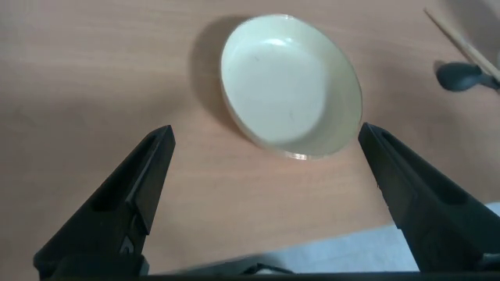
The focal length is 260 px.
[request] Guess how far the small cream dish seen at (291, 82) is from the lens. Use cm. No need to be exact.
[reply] 25 cm
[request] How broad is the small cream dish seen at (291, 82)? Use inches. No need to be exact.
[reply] 5 in
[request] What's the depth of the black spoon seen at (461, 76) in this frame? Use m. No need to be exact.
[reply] 0.33 m
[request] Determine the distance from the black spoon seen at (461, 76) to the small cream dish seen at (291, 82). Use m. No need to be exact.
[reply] 0.25 m
